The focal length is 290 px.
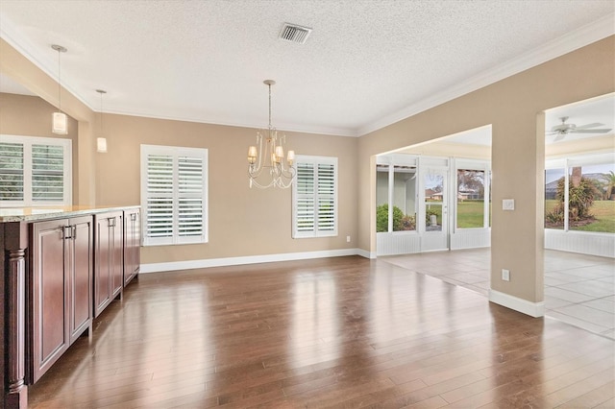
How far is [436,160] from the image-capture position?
7.35 m

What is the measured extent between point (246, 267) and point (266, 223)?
98cm

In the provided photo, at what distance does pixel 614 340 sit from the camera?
2.65 meters

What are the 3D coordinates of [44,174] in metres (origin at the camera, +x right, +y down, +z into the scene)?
(-4.24, -0.49, 4.66)

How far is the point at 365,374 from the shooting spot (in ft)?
6.95

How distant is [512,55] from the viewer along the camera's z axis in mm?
3203

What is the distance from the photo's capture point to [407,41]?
2.93 m

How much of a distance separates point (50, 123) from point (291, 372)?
5474mm

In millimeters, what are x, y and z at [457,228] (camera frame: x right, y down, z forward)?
(3950, 644, 7586)

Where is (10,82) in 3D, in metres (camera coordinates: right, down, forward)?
(-4.23, -1.74, 4.11)

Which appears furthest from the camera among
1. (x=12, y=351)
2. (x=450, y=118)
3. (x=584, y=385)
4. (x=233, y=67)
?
(x=450, y=118)

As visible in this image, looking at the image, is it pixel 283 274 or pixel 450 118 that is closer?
pixel 450 118

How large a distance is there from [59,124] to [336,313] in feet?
11.6

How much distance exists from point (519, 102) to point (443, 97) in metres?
1.11

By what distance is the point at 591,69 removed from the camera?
2.69 m

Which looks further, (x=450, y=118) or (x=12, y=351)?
(x=450, y=118)

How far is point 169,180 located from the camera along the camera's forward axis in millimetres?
5207

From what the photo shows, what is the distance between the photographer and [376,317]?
3166mm

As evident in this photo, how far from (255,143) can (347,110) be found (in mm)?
1905

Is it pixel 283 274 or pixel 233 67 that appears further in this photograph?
pixel 283 274

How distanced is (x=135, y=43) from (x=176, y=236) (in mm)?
3248

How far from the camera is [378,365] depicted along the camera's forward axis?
2.24 m

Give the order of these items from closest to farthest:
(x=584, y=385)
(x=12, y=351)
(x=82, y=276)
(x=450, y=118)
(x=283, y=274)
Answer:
1. (x=12, y=351)
2. (x=584, y=385)
3. (x=82, y=276)
4. (x=450, y=118)
5. (x=283, y=274)
